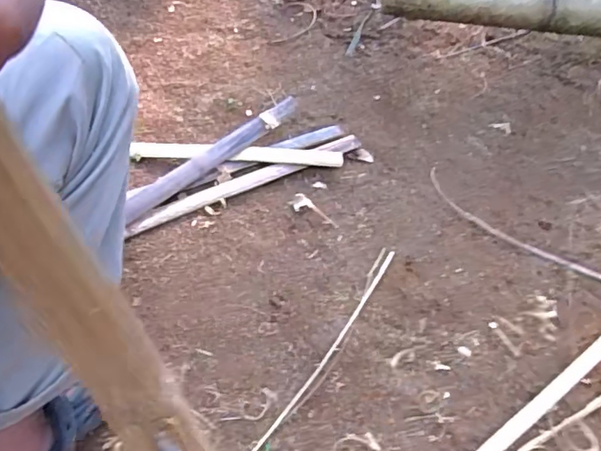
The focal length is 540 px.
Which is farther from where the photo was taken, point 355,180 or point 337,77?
point 337,77

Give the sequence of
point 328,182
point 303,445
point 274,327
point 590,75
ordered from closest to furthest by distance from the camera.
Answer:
point 303,445 → point 274,327 → point 328,182 → point 590,75

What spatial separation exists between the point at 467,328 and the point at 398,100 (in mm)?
488

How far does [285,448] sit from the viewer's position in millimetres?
619

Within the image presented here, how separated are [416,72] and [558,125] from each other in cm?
27.5

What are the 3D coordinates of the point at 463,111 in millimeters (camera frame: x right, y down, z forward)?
(304, -223, 1046)

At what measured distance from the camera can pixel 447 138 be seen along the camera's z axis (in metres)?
0.991

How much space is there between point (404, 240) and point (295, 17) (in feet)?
2.070

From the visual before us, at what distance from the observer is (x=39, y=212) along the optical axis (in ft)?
0.466

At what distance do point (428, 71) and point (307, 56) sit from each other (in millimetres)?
248

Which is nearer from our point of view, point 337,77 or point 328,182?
point 328,182

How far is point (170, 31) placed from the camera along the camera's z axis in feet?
3.640

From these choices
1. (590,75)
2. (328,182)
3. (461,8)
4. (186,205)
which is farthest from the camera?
(590,75)

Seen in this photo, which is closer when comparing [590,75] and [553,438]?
[553,438]

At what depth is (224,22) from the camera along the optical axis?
114.5 cm

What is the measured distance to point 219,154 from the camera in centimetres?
85.4

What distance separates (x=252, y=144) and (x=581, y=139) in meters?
0.593

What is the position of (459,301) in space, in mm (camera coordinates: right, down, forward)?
(204, 95, 756)

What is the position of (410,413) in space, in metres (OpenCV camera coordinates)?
(0.120, 0.208, 0.659)

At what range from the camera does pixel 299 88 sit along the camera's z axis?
3.380 ft

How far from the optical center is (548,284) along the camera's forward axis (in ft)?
2.599

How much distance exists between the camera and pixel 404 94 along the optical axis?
1.060 m

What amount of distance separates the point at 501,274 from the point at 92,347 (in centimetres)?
70.6
